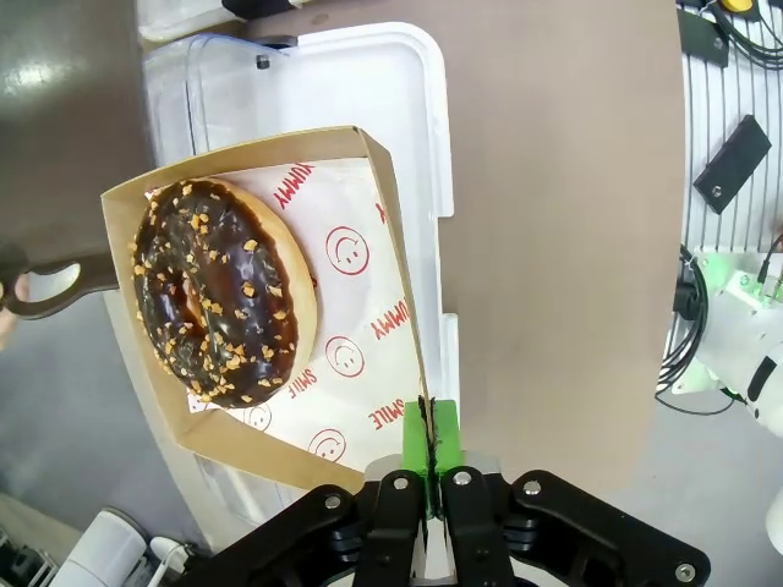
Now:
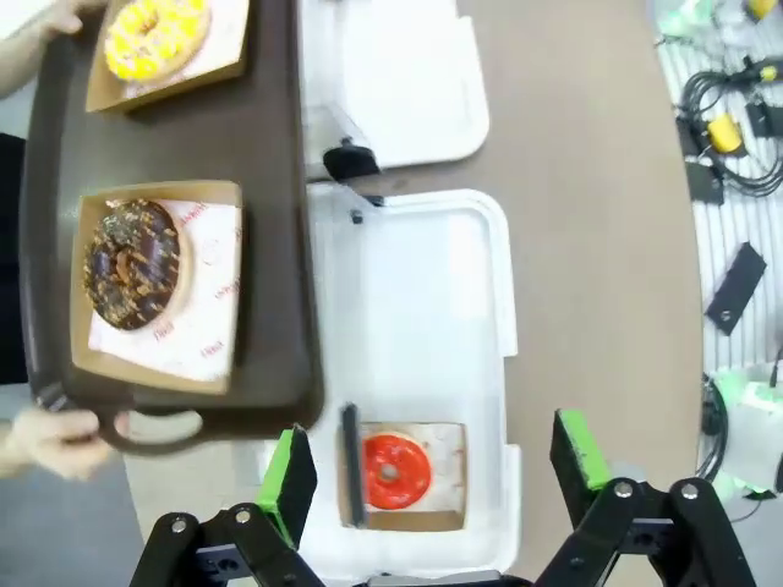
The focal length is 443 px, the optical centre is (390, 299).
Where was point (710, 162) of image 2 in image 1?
[713, 17]
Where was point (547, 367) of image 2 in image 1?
[492, 229]
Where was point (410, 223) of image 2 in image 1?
[328, 62]
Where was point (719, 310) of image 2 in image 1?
[711, 183]
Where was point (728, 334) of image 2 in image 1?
[719, 212]
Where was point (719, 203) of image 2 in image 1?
[722, 65]
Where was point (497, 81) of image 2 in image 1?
out of view
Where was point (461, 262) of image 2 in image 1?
[390, 105]
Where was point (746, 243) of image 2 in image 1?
[750, 117]
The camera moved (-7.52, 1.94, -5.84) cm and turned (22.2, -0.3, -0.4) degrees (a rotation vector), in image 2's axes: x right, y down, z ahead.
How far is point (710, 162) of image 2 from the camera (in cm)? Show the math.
In image 1: (713, 17)
Lens distortion: too large to triangulate
Depth by eye ≈ 55.5 cm
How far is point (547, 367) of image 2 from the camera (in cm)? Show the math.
In image 1: (492, 229)
Lens distortion: too large to triangulate
Depth by eye ≈ 47.2 cm
